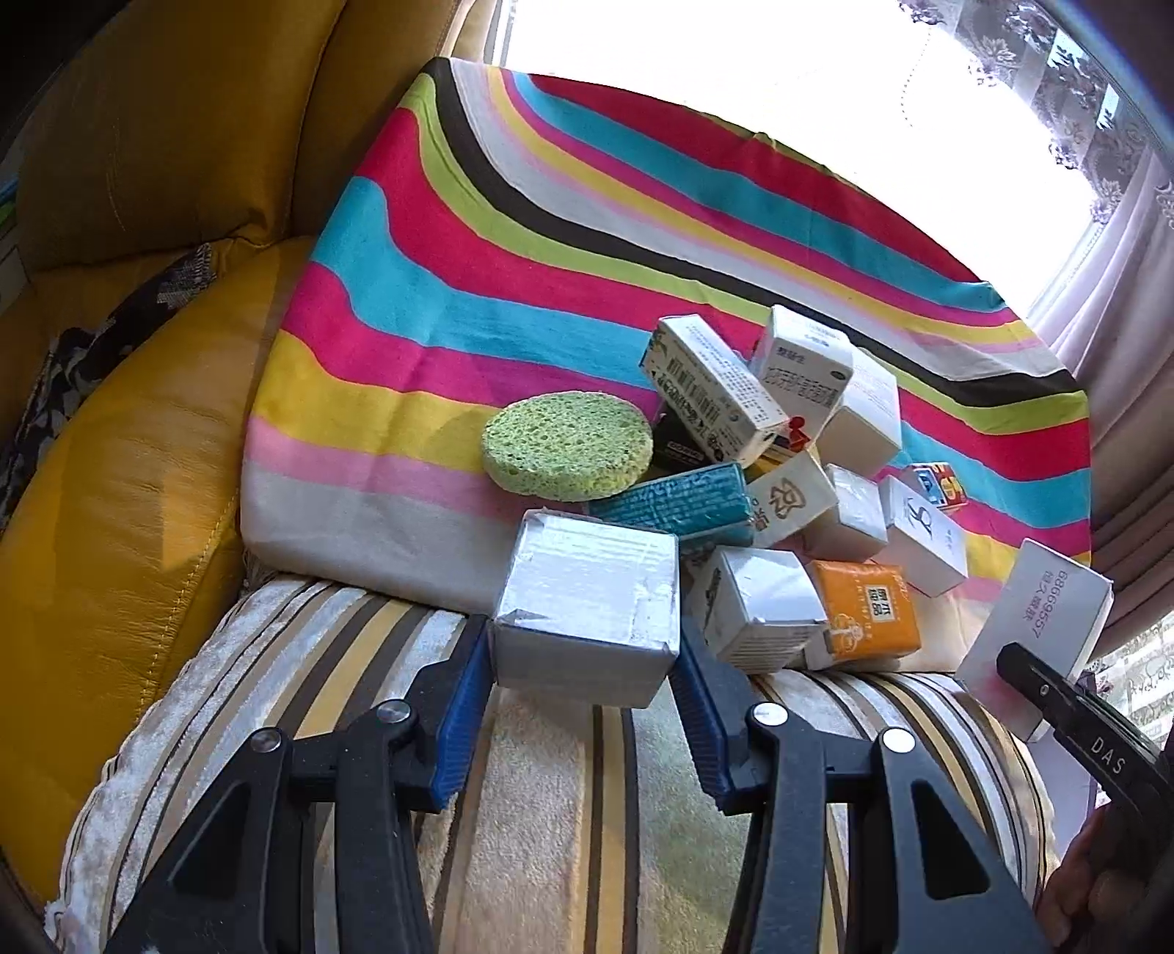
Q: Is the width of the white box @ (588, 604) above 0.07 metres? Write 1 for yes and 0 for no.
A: 0
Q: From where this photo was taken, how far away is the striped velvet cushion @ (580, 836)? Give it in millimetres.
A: The camera is 92 millimetres from the striped velvet cushion @ (580, 836).
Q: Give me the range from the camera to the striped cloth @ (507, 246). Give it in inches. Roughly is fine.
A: Roughly 13 inches from the viewpoint.
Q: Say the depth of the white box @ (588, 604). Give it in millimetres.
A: Around 105 millimetres.
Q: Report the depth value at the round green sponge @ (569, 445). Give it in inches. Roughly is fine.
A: 8 inches, roughly.
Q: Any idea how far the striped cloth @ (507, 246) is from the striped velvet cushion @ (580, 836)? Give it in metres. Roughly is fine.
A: approx 0.38 metres
